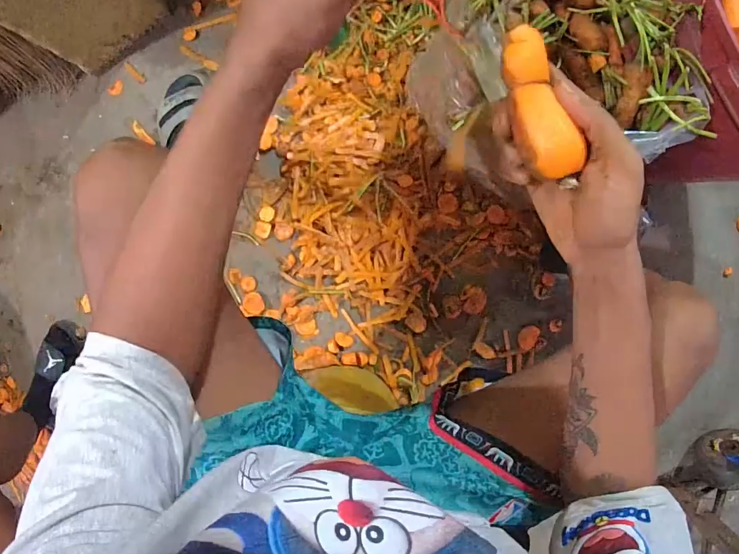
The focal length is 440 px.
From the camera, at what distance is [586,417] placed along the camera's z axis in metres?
0.30

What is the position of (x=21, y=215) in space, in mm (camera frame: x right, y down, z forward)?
(-790, -165, 764)

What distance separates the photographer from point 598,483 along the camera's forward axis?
29.6cm

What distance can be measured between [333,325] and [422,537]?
607 millimetres

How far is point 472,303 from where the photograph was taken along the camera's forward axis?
33.20 inches

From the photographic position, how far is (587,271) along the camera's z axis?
0.901 ft

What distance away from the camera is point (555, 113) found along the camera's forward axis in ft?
0.76

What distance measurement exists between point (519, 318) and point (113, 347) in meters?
0.77

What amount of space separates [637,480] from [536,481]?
0.376 feet

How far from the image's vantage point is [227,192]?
25.7 cm

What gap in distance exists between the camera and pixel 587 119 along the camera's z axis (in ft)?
0.75

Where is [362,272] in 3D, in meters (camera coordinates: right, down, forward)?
(-0.014, -0.008, 0.821)

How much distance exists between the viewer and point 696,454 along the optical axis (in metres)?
0.85

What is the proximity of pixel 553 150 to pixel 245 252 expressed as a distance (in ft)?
2.23

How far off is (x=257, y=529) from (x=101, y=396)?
0.408ft

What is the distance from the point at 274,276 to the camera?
819 mm

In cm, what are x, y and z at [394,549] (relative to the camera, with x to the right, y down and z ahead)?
(1.6, 16.9, 23.5)
